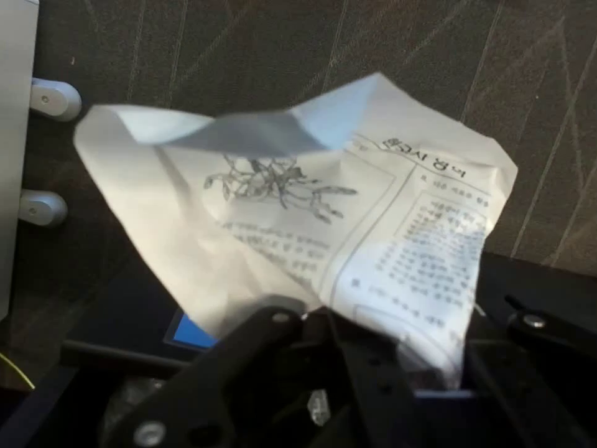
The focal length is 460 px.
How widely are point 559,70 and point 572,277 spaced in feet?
1.399

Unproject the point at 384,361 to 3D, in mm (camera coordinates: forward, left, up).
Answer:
(99, -19, -30)

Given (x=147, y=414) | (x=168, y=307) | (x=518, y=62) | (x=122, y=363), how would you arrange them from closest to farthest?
(x=147, y=414)
(x=122, y=363)
(x=168, y=307)
(x=518, y=62)

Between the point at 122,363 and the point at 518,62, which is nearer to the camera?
the point at 122,363

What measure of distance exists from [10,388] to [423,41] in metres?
1.208

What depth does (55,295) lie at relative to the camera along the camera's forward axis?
41.11 inches

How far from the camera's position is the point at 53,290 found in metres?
1.041

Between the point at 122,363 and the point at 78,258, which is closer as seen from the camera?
the point at 122,363

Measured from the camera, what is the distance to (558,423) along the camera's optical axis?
7.9 cm

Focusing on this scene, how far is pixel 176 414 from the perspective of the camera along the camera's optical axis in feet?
0.275

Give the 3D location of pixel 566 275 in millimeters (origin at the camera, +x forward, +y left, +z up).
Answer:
(962, -566, -108)

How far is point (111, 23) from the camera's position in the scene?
2.901ft

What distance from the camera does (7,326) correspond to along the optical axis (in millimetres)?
1063

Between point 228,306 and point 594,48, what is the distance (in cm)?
102.9

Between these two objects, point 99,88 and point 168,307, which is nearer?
point 168,307

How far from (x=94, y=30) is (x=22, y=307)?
0.636 metres

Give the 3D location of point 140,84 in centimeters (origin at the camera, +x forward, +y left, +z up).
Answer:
(91.3, 31.5, 27.9)

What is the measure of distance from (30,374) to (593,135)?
1.371 meters

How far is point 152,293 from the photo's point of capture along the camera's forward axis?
0.452 m

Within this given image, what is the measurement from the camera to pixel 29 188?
973 mm

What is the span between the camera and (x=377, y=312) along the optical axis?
4.35 inches

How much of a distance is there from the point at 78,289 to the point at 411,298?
3.532 ft

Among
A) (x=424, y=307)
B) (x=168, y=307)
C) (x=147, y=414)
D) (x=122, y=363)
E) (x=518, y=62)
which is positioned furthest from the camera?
(x=518, y=62)
